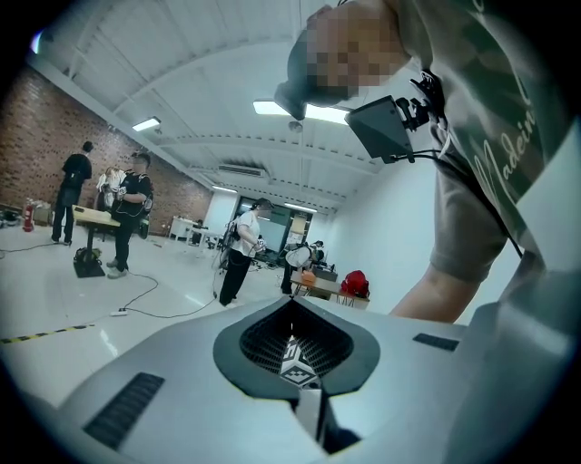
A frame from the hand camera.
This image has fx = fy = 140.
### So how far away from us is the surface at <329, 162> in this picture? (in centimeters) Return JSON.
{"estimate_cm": 228.3}

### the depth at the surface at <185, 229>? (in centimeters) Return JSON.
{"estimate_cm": 399.6}

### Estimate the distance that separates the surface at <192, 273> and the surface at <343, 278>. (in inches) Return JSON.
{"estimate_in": 112.4}

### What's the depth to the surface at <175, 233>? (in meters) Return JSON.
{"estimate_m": 3.865}

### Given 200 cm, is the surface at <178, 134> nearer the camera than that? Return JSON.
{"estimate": false}

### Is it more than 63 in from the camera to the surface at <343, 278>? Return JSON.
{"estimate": true}

